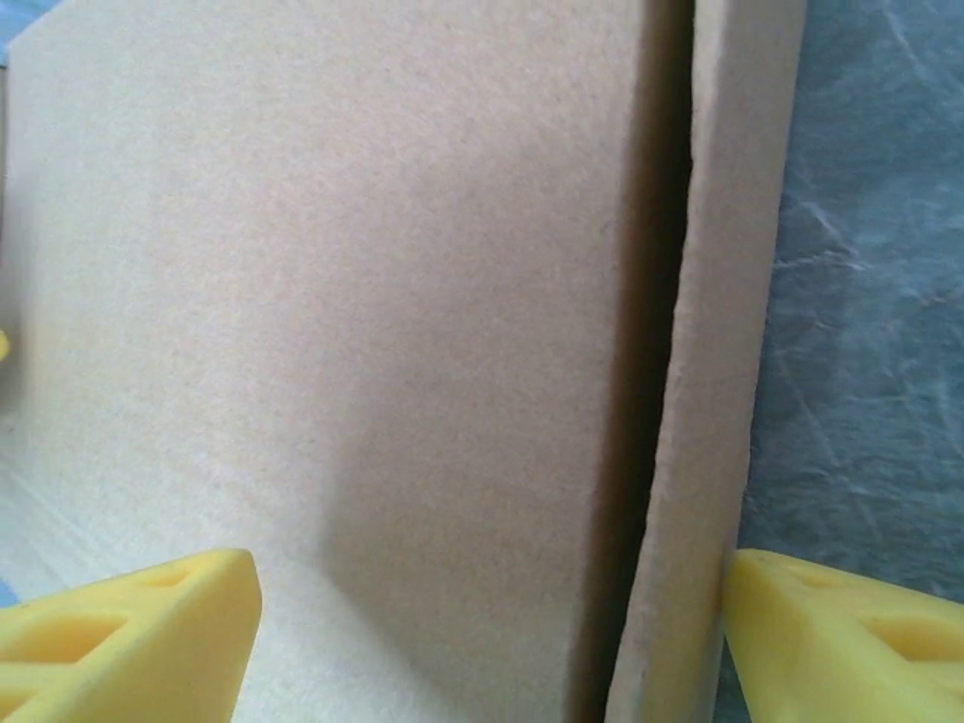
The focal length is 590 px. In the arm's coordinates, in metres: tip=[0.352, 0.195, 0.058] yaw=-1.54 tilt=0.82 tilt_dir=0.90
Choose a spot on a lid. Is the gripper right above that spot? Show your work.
Lid: at (348, 333)
Spot straight below the gripper: (490, 577)
Gap right in the picture ≈ -0.032 m
Gap up in the picture ≈ 0.040 m
Picture right, in the arm's axes = (cos(yaw), sin(yaw)) = (cos(-1.54), sin(-1.54)) = (0.031, -1.000)
Picture up, in the arm's axes = (-sin(yaw), cos(yaw)) = (1.000, 0.031)
Move = gap right × picture right + gap up × picture up = -0.032 × (0.031, -1.000) + 0.040 × (1.000, 0.031) = (0.039, 0.033) m
Goal = tip + move = (0.352, 0.195) + (0.039, 0.033) = (0.391, 0.228) m
Length of the move = √(0.039² + 0.033²) = 0.051 m
Lined up (within 0.02 m)? 0.051 ≥ 0.02, so no
